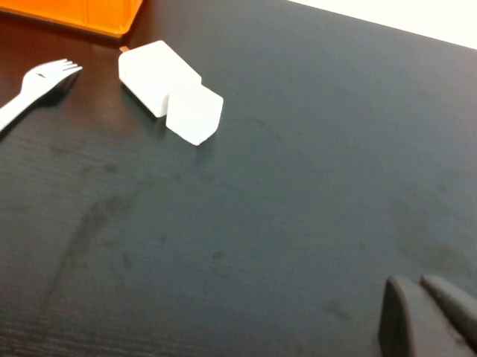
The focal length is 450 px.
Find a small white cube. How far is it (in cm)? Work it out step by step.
Position in the image: (194, 112)
Edge pixels: (168, 97), (218, 127)
Apparent size = √((218 - 168)² + (127 - 97)²) = 58 px
Physical size ≈ 4.5 cm
Distance from the camera = focal length × physical size / apparent size = 450 × 4.5 / 58 = 34.9 cm
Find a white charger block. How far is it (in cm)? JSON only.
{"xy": [159, 83], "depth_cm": 34.5}
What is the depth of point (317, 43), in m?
0.472
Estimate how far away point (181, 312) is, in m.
0.271
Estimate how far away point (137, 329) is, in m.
0.260
